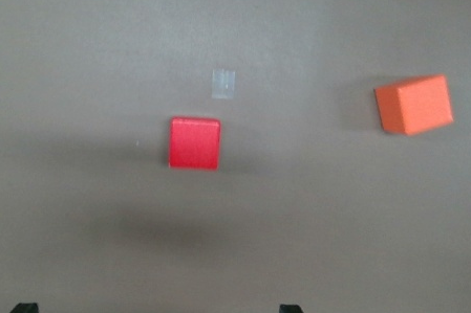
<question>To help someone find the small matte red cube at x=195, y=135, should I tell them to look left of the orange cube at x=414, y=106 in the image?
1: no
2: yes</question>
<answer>2</answer>
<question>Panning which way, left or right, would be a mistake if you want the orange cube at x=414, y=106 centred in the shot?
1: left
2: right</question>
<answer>1</answer>
